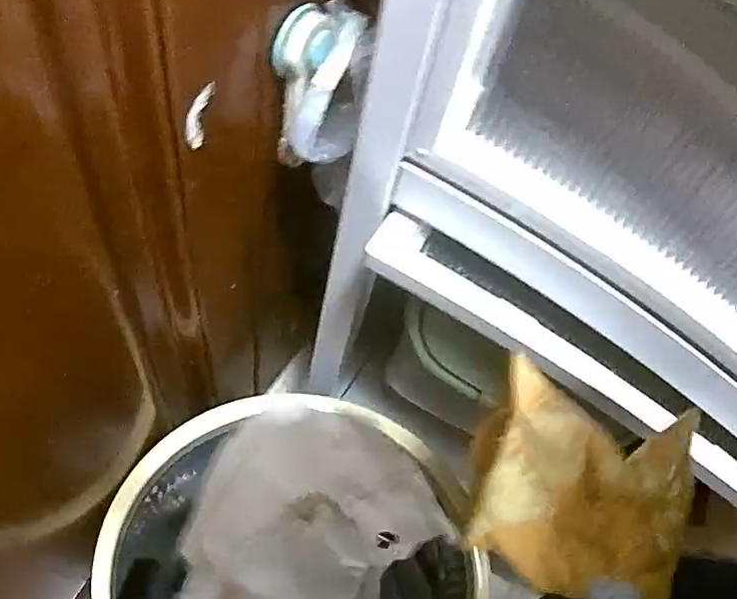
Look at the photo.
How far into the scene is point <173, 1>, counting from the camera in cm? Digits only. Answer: 15.7
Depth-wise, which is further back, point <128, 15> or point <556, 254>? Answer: point <556, 254>
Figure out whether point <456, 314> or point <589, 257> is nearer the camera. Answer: point <589, 257>
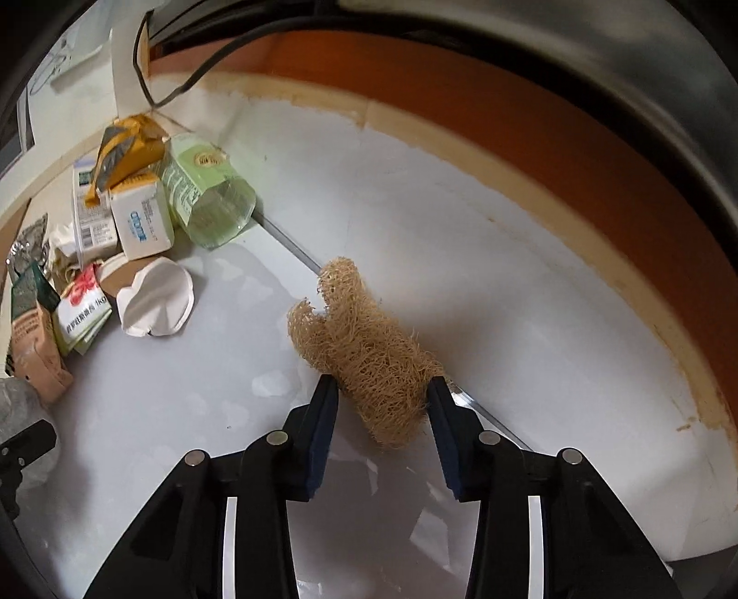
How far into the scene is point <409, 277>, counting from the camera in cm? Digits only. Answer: 12.9
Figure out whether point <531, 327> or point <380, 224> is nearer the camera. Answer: point <531, 327>
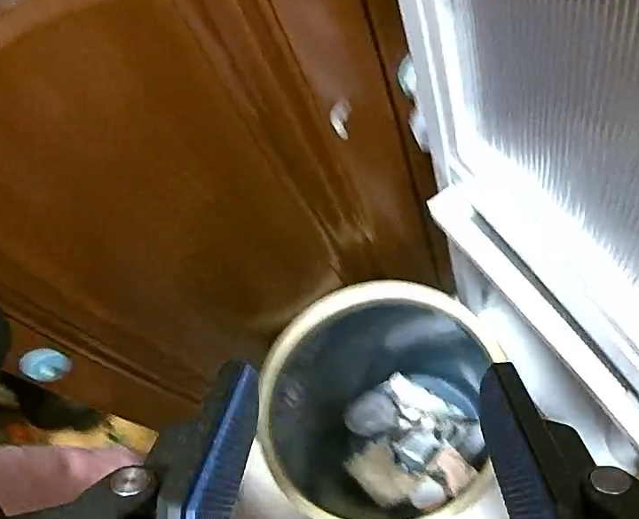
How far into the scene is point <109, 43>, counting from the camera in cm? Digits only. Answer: 24.3
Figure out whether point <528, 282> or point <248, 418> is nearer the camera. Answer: point <248, 418>
